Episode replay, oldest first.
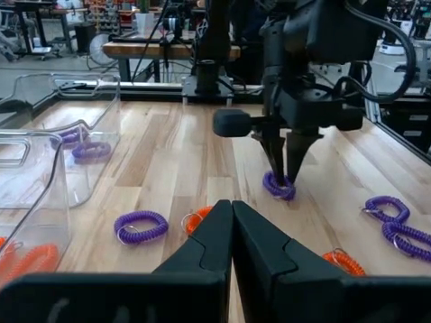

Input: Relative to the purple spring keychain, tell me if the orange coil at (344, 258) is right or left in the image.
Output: right
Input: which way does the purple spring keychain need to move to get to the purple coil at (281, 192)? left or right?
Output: right
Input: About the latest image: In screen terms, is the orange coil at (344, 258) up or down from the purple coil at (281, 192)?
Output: down
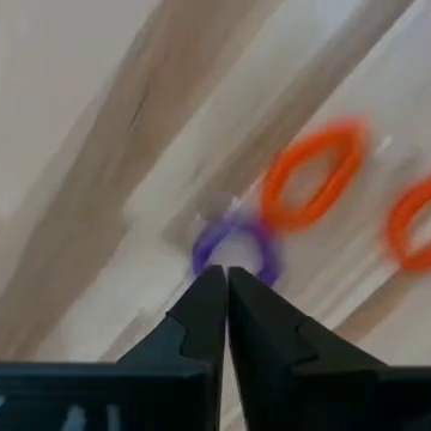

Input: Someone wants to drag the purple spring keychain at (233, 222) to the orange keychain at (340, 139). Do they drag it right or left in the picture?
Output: right
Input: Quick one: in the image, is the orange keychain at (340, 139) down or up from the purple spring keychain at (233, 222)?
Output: up
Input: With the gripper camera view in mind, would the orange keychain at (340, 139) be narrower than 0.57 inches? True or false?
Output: false
